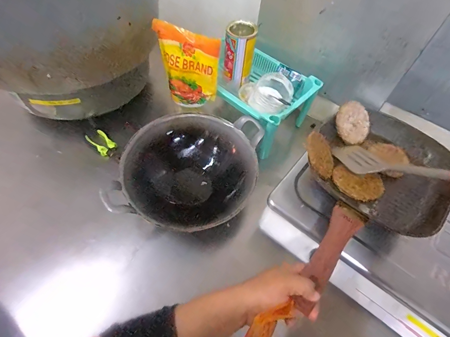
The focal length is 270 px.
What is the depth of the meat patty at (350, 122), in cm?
54.1
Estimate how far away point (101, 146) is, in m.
0.67
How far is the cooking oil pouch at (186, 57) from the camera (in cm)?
59.7
